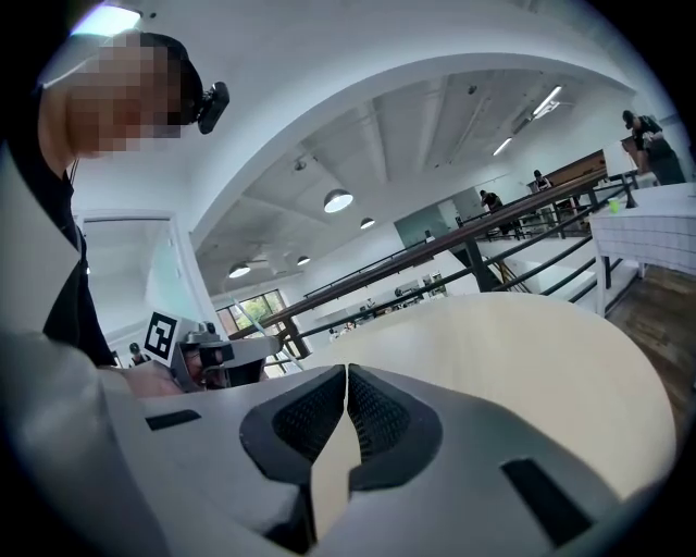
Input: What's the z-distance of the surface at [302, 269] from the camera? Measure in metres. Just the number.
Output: 7.01
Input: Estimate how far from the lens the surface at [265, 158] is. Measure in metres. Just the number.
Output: 1.02
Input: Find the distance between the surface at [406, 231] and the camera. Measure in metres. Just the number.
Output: 5.98
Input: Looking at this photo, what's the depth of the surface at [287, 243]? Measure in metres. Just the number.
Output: 5.88
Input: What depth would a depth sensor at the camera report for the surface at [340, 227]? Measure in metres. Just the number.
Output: 6.25
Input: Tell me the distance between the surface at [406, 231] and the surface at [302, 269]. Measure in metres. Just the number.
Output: 4.57
